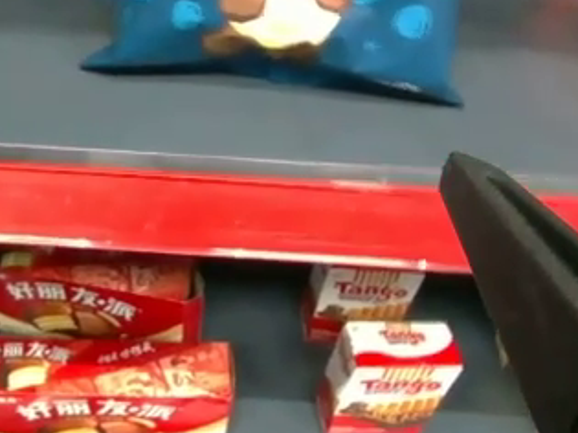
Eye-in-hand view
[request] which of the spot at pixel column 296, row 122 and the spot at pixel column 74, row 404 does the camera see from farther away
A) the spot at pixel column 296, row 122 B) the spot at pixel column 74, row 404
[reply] B
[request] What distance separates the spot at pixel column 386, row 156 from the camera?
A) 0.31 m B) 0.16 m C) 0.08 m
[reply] A
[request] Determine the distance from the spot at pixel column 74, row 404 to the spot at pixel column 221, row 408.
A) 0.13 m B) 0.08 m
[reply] A
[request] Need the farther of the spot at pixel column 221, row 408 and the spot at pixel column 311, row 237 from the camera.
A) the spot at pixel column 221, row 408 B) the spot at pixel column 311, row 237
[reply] A
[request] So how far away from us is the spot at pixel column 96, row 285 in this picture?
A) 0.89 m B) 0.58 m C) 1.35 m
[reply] B
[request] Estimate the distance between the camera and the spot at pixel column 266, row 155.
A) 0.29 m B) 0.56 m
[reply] A
